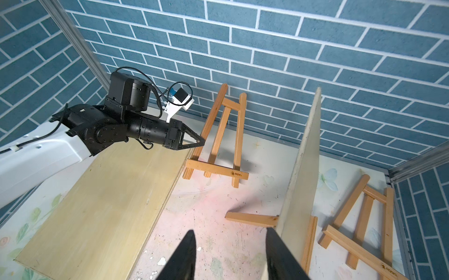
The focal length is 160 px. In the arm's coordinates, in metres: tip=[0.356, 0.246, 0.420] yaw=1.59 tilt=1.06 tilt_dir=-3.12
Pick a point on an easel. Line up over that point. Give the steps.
Easel: at (211, 168)
Where the gripper would land: (225, 255)
Offset right in the image ≈ -0.041 m
Offset up in the image ≈ 0.170 m
Image right, in the arm's axes = (cos(yaw), sin(yaw)) = (cos(1.59), sin(1.59)) = (-0.019, 1.000)
Image up, in the arm's axes = (-sin(yaw), cos(yaw)) = (-1.000, -0.019)
Move = offset right · image right + offset up · image up = -0.041 · (-0.019, 1.000) + 0.170 · (-1.000, -0.019) = (-0.169, -0.044) m
Goal = tip + move = (0.356, 0.246) + (-0.169, -0.044) = (0.187, 0.202) m
Length of the move = √((-0.169)² + (-0.044)²) = 0.175 m
Lined up to begin with (within 0.02 m)? 0.175 ≥ 0.02, so no
